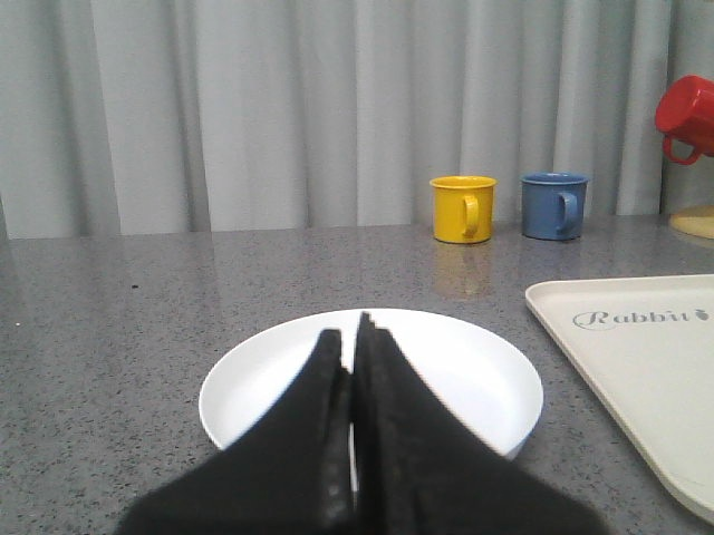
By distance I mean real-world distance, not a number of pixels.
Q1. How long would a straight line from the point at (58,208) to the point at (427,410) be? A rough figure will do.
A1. Approximately 77 cm.

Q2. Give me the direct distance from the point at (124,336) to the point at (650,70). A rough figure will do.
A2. Approximately 66 cm.

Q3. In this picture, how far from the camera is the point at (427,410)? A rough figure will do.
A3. Approximately 8 cm.

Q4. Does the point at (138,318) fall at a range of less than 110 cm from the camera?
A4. Yes.

